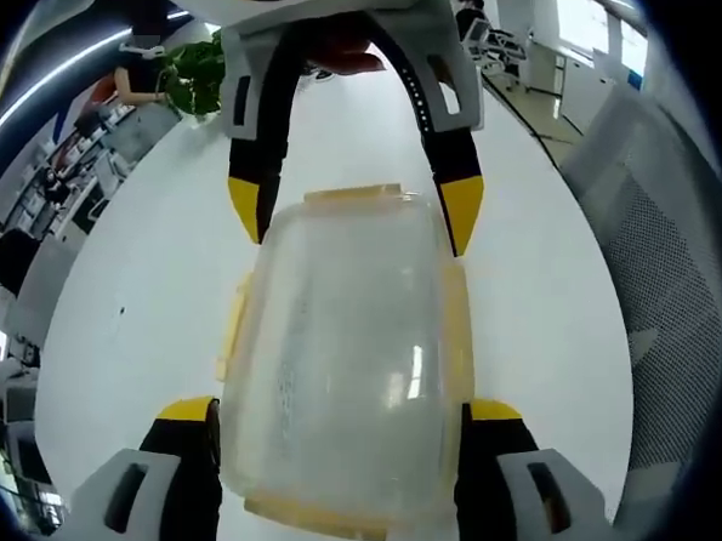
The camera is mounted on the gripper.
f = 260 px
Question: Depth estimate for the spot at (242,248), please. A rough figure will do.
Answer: 0.26 metres.

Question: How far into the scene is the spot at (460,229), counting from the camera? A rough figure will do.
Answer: 0.13 metres.

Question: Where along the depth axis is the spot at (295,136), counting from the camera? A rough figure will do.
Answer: 0.38 metres.

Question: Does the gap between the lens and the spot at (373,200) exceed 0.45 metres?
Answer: No.

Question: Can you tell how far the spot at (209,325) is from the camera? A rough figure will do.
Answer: 0.21 metres.

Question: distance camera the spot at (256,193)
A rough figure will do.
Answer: 0.13 metres.

